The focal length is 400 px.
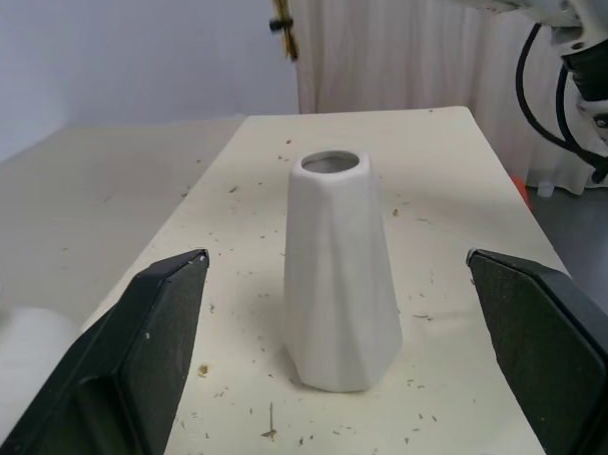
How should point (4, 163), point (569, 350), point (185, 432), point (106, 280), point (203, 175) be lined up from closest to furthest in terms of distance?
point (569, 350) < point (185, 432) < point (106, 280) < point (203, 175) < point (4, 163)

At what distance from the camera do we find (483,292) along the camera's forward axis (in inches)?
3.77

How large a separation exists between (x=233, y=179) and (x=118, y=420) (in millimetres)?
490

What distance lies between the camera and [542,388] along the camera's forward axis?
0.074 metres

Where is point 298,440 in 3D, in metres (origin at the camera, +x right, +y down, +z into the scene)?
(-0.003, 0.122, 0.223)

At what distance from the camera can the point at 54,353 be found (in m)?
0.163

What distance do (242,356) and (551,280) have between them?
0.769 feet

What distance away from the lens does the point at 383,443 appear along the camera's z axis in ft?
0.712

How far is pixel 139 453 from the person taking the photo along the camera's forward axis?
0.219 ft

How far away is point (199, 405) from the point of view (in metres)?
0.247

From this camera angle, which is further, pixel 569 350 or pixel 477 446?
pixel 477 446

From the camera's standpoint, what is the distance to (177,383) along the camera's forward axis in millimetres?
78

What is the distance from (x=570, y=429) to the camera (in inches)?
2.62

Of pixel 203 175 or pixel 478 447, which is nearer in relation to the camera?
pixel 478 447

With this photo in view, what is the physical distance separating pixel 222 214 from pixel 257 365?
22.3 centimetres

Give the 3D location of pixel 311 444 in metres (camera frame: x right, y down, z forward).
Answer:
(0.004, 0.124, 0.220)

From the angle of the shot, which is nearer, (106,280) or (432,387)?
(432,387)

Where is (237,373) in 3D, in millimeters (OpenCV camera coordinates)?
(-45, 99, 265)

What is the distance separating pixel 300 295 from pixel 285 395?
0.254ft

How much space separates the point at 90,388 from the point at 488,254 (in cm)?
8.6

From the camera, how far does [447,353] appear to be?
0.863 feet

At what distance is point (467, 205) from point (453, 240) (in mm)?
70

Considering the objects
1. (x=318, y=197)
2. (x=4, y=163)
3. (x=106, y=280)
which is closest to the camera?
(x=318, y=197)
